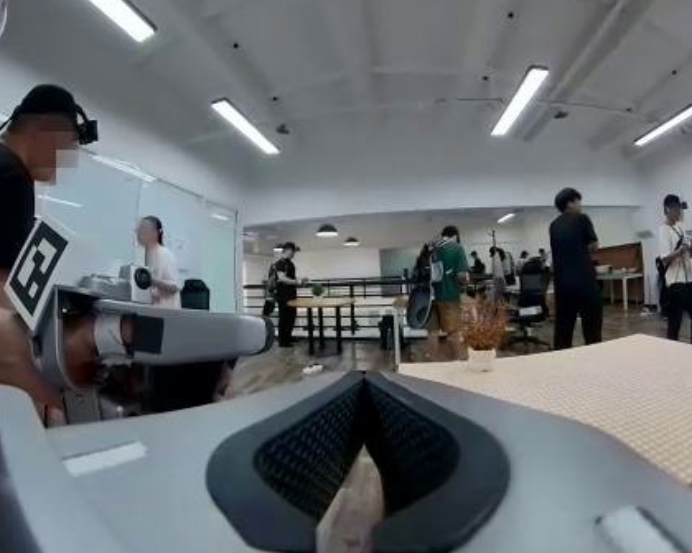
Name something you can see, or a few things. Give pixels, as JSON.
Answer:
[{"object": "table", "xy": [661, 395]}]

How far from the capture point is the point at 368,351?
3.612m

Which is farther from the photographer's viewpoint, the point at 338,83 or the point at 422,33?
the point at 338,83

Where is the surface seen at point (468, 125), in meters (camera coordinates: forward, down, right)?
(3.553, -2.610, 2.140)

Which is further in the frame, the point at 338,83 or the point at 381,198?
the point at 381,198

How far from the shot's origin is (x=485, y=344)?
78.0 cm

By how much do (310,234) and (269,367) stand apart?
3.338m

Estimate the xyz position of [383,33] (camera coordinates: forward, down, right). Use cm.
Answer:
(194.5, -263.4, 36.3)

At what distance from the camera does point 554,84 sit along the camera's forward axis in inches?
84.93

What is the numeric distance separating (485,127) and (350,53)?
2.769 metres

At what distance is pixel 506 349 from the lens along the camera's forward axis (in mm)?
2949

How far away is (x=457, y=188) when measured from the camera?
374.1 cm

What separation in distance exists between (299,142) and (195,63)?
89.21 inches

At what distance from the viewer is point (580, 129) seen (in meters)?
2.767

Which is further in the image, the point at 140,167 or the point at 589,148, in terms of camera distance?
the point at 589,148

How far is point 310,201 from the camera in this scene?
4.195m

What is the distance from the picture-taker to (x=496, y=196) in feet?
11.861

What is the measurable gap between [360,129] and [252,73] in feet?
6.666
